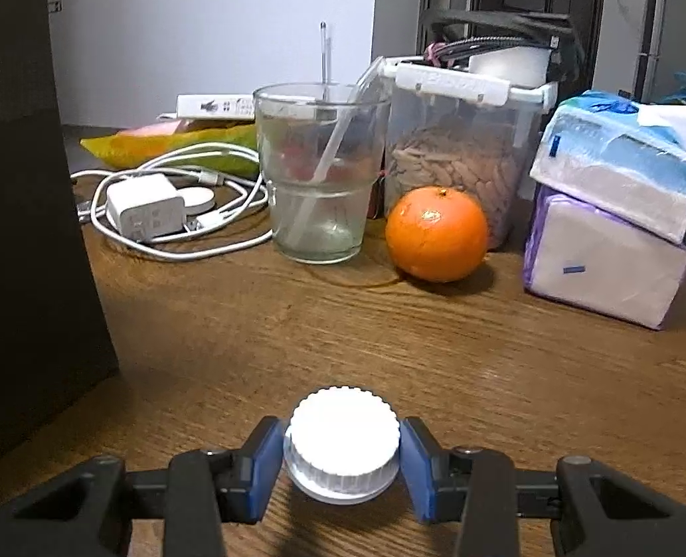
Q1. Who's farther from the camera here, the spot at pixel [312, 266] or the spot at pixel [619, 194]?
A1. the spot at pixel [312, 266]

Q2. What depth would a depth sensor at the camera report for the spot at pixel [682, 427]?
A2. 20.3 centimeters

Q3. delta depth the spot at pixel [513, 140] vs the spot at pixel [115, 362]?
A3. 8.5 centimeters

